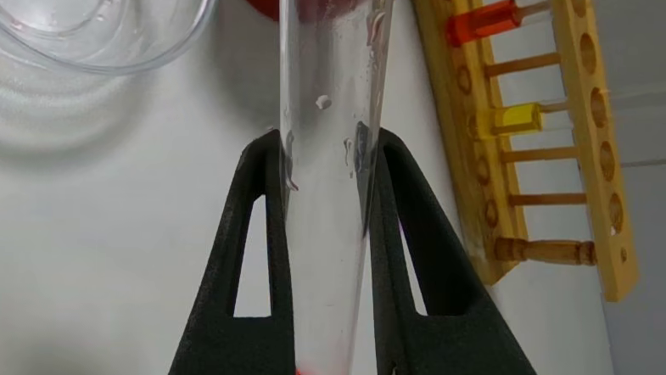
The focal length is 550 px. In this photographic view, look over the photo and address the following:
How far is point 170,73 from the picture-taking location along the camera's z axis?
212mm

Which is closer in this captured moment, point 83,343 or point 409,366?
point 409,366

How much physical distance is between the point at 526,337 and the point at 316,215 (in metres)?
0.318

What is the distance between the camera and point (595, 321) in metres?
0.533

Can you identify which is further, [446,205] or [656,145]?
[656,145]

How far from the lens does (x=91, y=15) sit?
7.39 inches

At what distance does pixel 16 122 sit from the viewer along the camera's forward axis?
167mm

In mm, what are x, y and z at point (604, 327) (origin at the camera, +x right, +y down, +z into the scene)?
(253, 132, 550)

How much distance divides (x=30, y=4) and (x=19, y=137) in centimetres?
4.5

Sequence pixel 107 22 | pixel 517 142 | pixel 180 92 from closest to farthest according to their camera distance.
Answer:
pixel 107 22 → pixel 180 92 → pixel 517 142

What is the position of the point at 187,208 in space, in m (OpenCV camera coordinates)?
(-0.058, 0.008, 0.216)

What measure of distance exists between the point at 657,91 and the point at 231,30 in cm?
38.6

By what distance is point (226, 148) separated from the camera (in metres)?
0.232

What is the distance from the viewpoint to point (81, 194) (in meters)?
0.182

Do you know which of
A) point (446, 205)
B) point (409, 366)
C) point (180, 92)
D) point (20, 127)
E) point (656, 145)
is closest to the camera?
point (409, 366)

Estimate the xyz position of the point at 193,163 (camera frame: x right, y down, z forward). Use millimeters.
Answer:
(-57, -10, 219)

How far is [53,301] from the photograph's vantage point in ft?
0.569

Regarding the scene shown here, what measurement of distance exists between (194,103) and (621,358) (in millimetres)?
509

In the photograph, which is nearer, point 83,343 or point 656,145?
point 83,343

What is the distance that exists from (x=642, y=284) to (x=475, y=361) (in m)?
0.481

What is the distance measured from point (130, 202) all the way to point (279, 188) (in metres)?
0.068

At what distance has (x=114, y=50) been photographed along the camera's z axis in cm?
19.4

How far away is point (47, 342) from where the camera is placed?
171 millimetres
